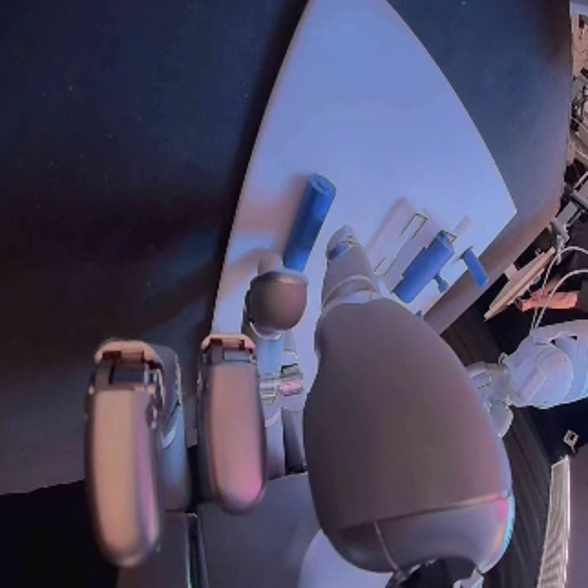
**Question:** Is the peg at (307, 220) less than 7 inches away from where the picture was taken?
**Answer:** yes

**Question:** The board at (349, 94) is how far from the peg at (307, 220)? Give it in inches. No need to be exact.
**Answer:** About 2 inches apart.

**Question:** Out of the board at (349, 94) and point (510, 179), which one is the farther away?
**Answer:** Point (510, 179) is further.

